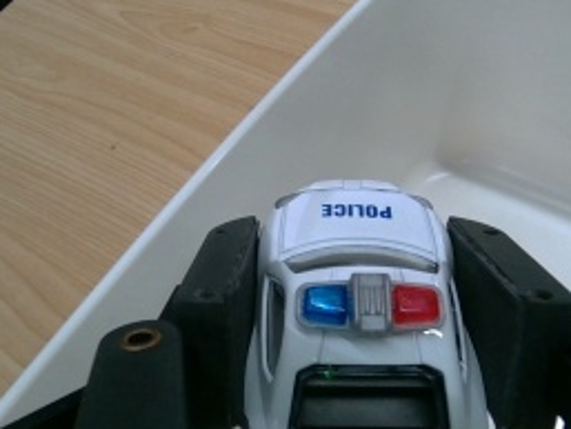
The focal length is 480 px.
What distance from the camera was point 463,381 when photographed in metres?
0.075

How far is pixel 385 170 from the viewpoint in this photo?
0.181 meters

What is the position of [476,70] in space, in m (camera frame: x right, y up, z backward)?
(0.067, 0.050, -0.166)

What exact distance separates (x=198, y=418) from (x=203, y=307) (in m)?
0.019

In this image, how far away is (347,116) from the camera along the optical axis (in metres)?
0.147

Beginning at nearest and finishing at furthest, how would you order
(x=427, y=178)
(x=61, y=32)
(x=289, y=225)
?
(x=289, y=225) → (x=427, y=178) → (x=61, y=32)

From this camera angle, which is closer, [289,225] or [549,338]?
[549,338]

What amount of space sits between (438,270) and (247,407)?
4.0 centimetres

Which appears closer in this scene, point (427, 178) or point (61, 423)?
point (61, 423)

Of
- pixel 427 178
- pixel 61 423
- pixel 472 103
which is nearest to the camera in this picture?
pixel 61 423

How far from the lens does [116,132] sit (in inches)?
10.66

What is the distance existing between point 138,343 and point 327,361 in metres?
0.029

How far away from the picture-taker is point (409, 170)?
0.649 ft

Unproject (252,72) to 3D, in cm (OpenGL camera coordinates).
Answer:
(-1.8, 7.8, -26.9)

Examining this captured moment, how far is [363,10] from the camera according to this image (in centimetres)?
13.2

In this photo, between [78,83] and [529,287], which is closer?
[529,287]

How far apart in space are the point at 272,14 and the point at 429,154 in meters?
0.147

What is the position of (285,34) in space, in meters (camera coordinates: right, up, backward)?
(0.000, 0.102, -0.278)

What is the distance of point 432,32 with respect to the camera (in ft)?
0.497

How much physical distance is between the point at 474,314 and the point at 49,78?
1.008 feet

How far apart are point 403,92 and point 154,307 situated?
106mm

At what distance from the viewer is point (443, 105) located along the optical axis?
0.180 meters

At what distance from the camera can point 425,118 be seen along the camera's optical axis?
0.182m
